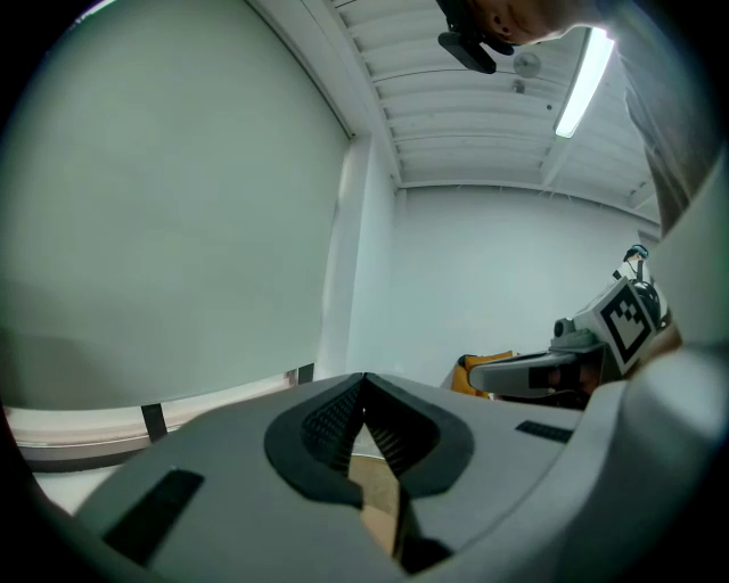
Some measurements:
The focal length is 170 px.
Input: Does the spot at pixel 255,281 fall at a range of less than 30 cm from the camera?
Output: No.
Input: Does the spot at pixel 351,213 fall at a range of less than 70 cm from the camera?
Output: No.
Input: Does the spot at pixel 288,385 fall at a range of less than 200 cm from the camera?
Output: Yes.
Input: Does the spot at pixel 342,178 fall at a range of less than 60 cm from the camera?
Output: No.
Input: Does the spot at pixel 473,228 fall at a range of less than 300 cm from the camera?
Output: Yes.
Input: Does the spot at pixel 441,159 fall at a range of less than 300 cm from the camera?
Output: Yes.
